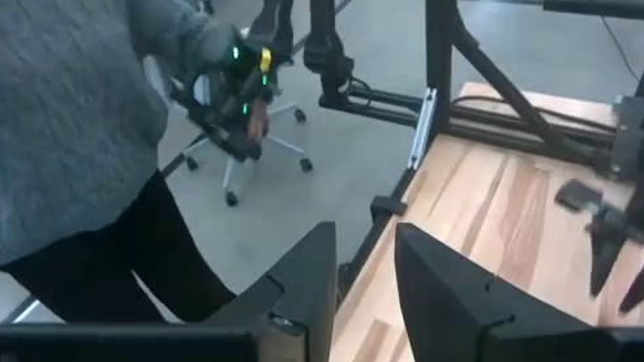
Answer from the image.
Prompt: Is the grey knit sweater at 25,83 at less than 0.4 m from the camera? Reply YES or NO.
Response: NO

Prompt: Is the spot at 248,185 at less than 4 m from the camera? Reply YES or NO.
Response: YES

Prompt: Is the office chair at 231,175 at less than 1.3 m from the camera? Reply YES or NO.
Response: NO

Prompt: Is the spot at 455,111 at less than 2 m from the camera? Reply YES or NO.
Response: YES

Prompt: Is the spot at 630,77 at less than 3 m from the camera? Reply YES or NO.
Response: YES

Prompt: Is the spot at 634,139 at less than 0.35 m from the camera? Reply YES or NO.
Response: NO

